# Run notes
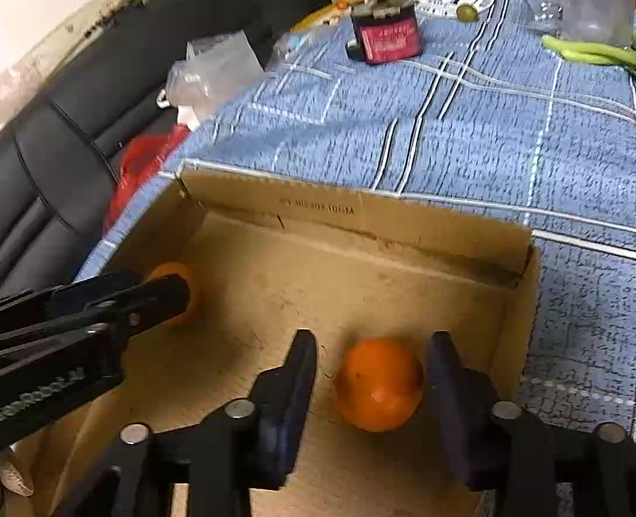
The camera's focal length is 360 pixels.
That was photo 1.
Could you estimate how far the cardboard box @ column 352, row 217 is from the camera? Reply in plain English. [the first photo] 6.4 inches, roughly.
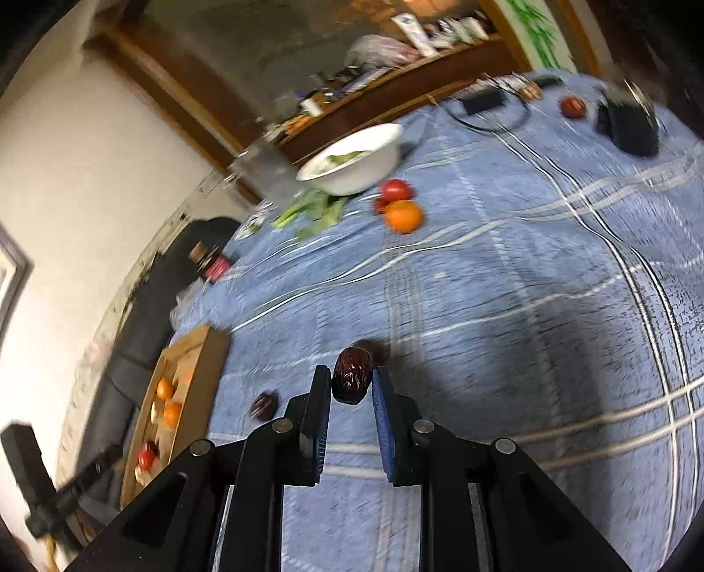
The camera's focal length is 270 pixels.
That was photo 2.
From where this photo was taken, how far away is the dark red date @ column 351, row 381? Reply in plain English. 4.6 inches from the camera.
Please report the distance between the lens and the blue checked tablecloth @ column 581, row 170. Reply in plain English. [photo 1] I'd say 6.2 inches.
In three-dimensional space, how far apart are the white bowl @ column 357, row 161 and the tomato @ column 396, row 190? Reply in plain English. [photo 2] Around 2.7 inches, point to point.
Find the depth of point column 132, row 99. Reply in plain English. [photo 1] It's 31.9 inches away.
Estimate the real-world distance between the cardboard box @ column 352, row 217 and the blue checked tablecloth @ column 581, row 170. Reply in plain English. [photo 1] Roughly 5.3 inches in a straight line.
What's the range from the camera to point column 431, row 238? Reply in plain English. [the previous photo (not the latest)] It's 5.6 inches away.
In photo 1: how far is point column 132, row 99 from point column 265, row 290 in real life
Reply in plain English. Around 35.5 inches, point to point.
